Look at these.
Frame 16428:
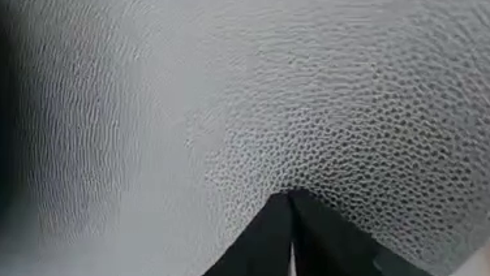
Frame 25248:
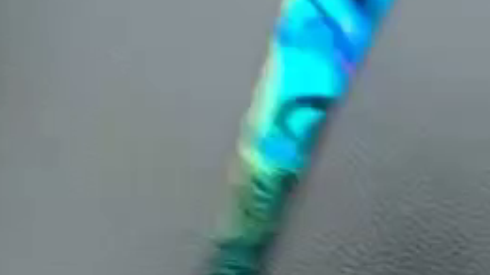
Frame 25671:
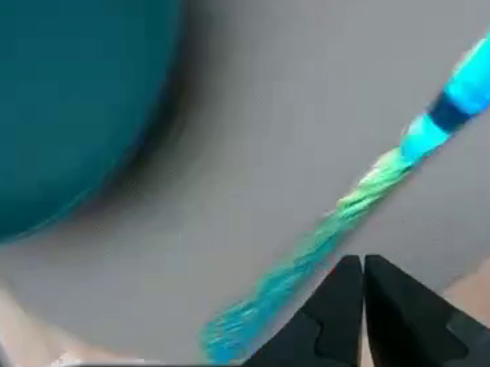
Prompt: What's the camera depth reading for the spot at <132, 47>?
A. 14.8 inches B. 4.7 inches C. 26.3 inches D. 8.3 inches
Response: D.

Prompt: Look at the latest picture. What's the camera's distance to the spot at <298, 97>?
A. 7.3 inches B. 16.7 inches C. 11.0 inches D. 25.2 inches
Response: A.

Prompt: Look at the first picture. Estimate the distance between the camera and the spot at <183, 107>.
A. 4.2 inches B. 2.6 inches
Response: A.

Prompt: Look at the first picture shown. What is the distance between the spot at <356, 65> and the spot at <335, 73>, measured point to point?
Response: 0.2 inches

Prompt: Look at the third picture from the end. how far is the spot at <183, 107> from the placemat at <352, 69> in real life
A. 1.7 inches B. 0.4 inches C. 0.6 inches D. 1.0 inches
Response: A.

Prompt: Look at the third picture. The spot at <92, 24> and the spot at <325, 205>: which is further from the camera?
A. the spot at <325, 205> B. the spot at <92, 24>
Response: B.

